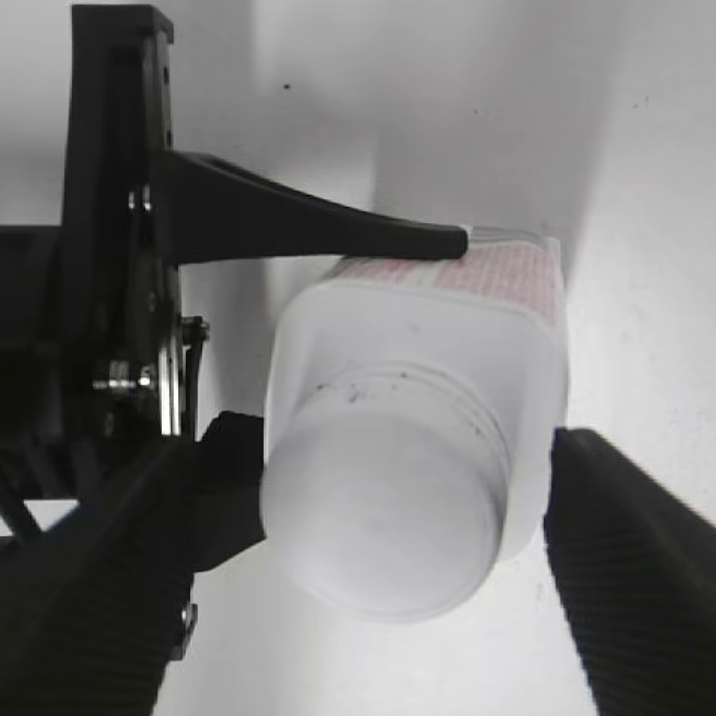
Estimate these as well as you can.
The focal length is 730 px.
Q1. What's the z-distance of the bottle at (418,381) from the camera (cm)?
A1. 10.7 centimeters

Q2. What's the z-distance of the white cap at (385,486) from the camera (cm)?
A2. 9.9 centimeters

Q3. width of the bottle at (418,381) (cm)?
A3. 4.9 centimeters

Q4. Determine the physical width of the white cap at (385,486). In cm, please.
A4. 3.4 centimeters

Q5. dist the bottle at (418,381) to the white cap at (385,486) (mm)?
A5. 16 millimeters

